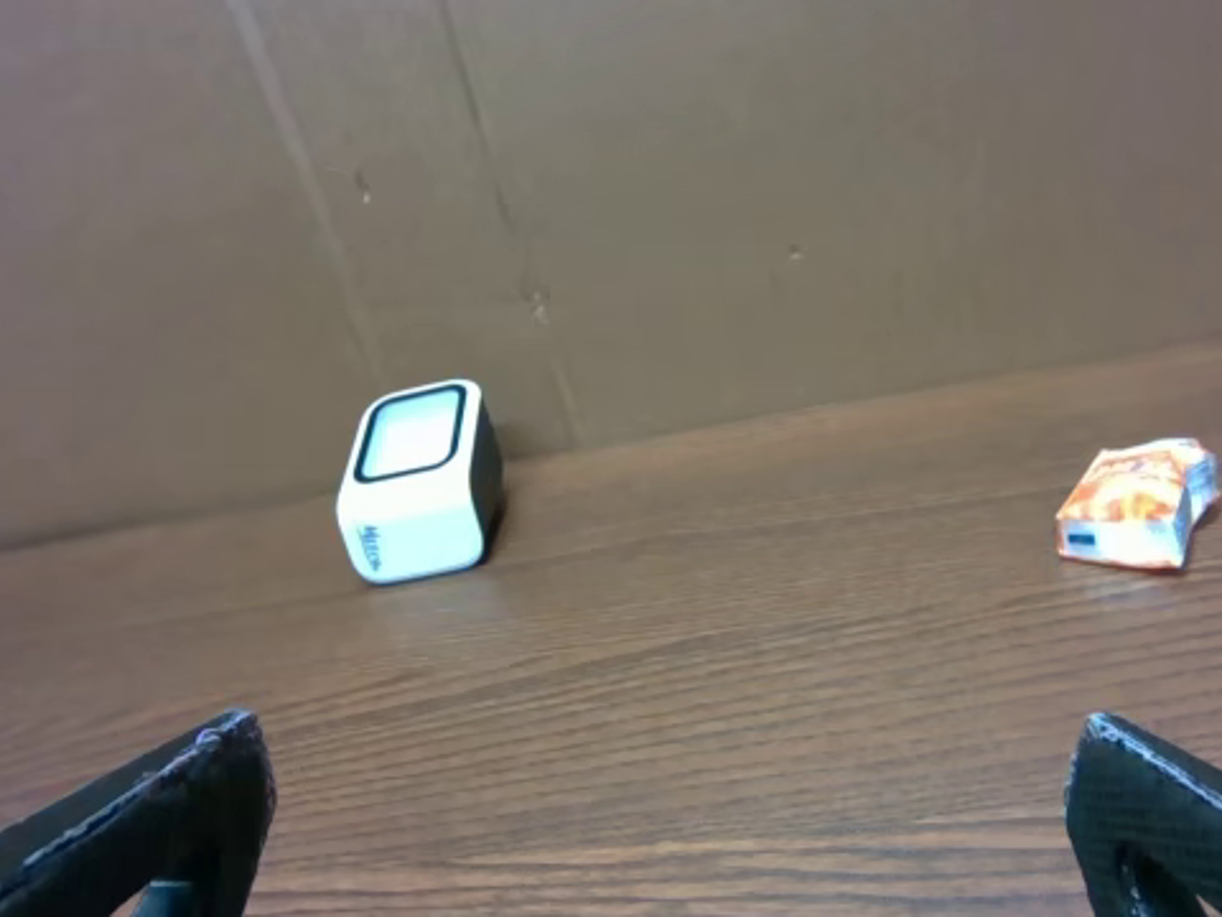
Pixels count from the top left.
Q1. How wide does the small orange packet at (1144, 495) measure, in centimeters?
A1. approx. 6.9 cm

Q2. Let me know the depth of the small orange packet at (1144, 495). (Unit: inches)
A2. approx. 14.7 in

